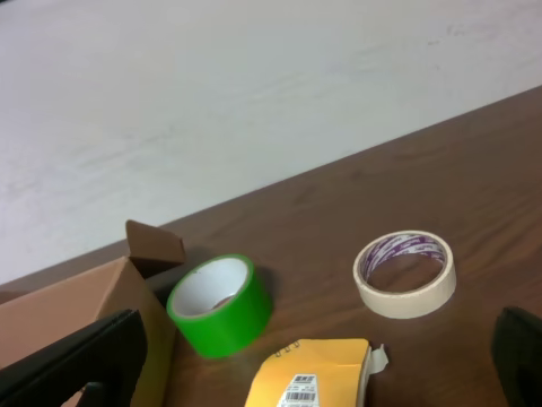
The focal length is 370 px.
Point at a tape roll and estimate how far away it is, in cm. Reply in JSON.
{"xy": [233, 305], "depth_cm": 32.1}
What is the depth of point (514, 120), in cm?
54.6
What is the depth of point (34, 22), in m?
0.485
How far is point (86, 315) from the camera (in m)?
0.365
